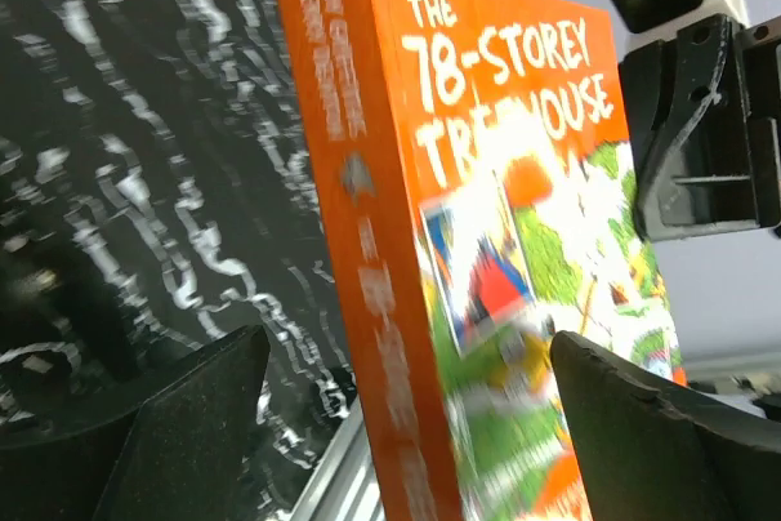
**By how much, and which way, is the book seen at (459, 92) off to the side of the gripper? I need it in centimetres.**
Estimate: 1.4 centimetres to the right.

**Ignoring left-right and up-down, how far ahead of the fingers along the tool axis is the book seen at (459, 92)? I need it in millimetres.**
Roughly 42 millimetres.

